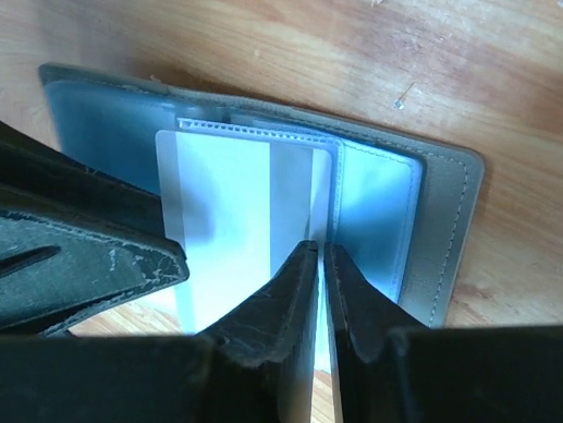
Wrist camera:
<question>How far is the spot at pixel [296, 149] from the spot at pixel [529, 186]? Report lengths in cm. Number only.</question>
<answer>6.4</answer>
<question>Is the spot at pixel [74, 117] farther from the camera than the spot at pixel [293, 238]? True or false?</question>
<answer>true</answer>
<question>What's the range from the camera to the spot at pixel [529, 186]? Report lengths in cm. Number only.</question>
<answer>11.1</answer>
